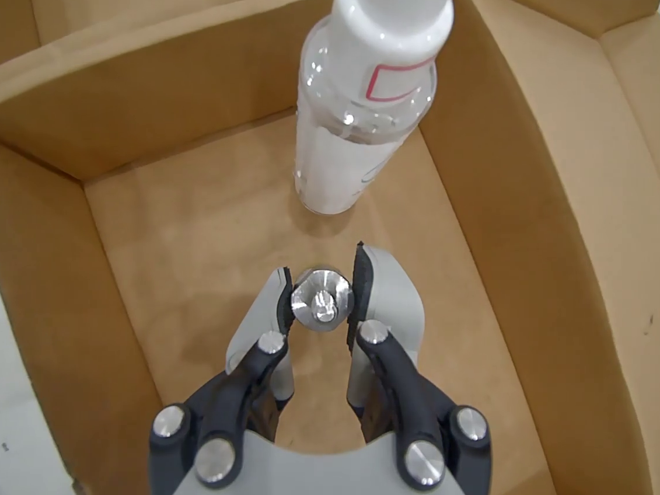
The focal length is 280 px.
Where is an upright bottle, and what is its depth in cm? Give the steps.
Position in the image: (365, 118)
Endpoints: (299, 70), (432, 103)
Size in the image = √((432 − 299)² + (103 − 70)²) = 137 px
Physical size ≈ 3.9 cm
Distance = focal length × physical size ÷ size in the image = 280 × 3.9 ÷ 137 = 8.0 cm
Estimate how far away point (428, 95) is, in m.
0.08
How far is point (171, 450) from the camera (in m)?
0.06
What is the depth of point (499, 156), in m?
0.13
